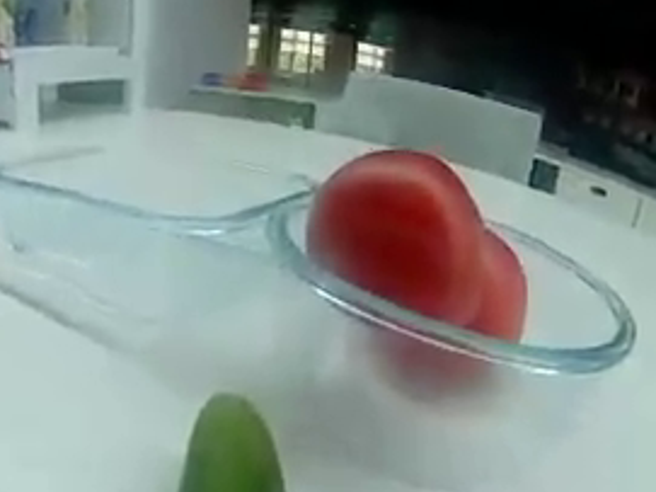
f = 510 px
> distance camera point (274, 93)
Close to 275.1 cm.
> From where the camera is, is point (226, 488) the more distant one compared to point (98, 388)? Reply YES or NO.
NO.
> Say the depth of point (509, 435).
20.5 cm.
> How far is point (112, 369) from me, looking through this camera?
About 20.0 cm from the camera.
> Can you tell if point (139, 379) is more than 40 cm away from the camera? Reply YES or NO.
NO.
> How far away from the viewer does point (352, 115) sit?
Estimated at 115.8 cm.
